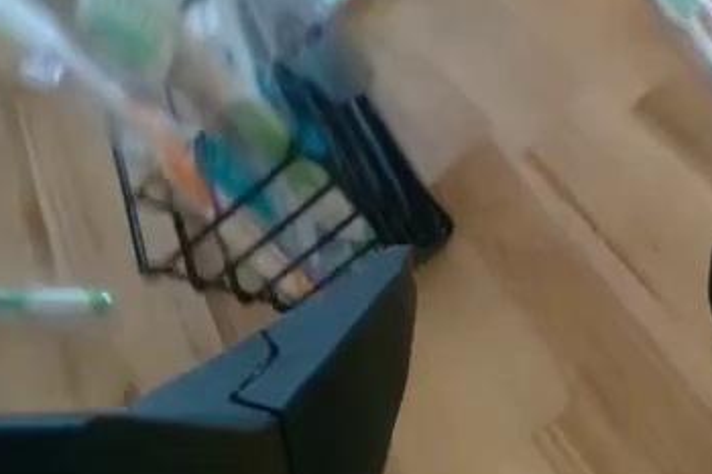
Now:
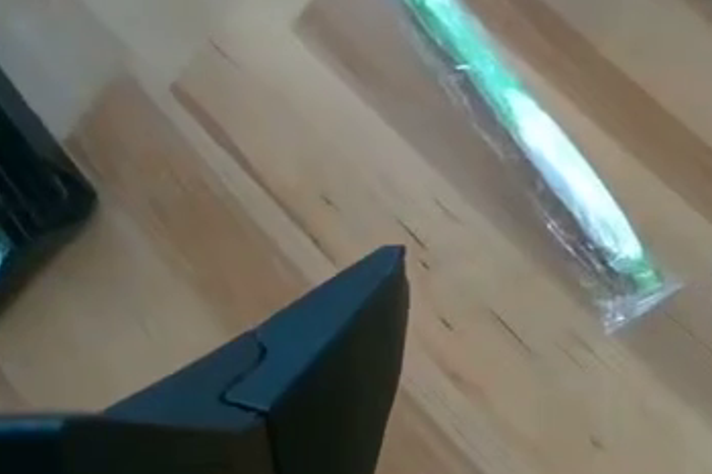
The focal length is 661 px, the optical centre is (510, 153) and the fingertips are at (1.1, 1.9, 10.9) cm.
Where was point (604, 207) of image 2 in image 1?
out of view
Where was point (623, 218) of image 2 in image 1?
out of view
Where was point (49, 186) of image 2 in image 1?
[428, 211]
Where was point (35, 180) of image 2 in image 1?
[421, 203]
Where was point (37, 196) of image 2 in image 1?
[421, 216]
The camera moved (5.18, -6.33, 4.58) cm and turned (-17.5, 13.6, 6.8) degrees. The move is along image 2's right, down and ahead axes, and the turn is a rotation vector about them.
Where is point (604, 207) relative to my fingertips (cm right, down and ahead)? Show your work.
In image 1: out of view, so can't triangulate
Depth by eye ≈ 19.2 cm
Right of the camera = (x - centre x) * depth / focal length = (604 - 510) * 19.2 / 661 = 2.7 cm
Down from the camera = (y - centre y) * depth / focal length = (207 - 153) * 19.2 / 661 = 1.6 cm
Offset = (right, down, depth) - fingertips = (2.7, 1.6, 19.2) - (1.1, 1.9, 10.9) = (1.6, -0.3, 8.3) cm
Would the fingertips close on that exact spot? no
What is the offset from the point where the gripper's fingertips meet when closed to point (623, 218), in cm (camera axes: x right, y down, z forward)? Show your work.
In image 1: out of view, so can't triangulate
Depth by eye ≈ 19.2 cm
Right of the camera = (x - centre x) * depth / focal length = (623 - 510) * 19.2 / 661 = 3.3 cm
Down from the camera = (y - centre y) * depth / focal length = (218 - 153) * 19.2 / 661 = 1.9 cm
Offset = (right, down, depth) - fingertips = (3.3, 1.9, 19.2) - (1.1, 1.9, 10.9) = (2.2, 0.0, 8.3) cm
Would the fingertips close on that exact spot? no
